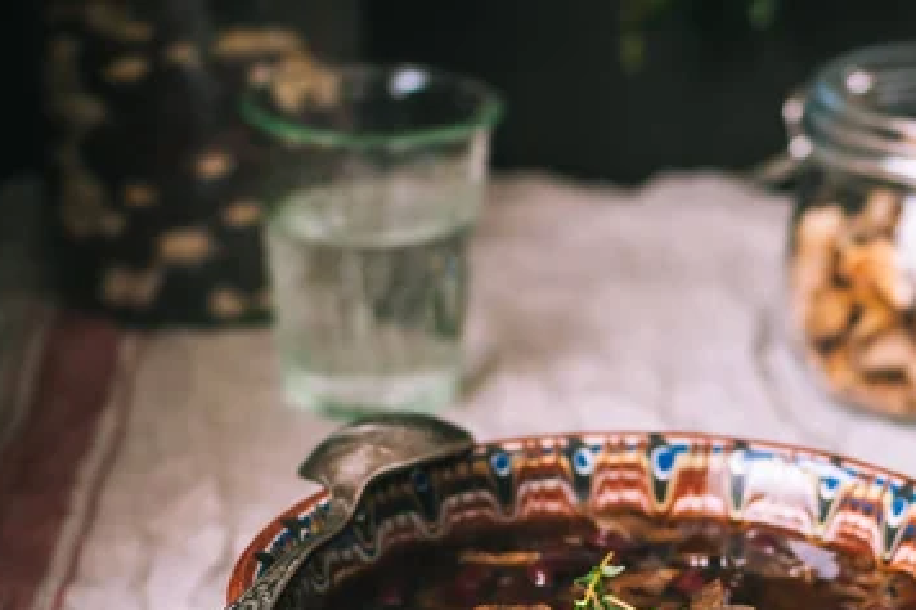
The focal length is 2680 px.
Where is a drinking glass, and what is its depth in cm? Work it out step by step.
Location: (371, 227)
Edges: (366, 413), (374, 68)
Apparent size = √((374 − 366)² + (413 − 68)²) = 345 px
Actual size ≈ 10.5 cm
Distance = focal length × actual size ÷ apparent size = 2680 × 10.5 ÷ 345 = 81.6 cm
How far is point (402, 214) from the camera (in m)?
0.818
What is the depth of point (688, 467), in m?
0.677
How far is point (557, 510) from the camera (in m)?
0.677
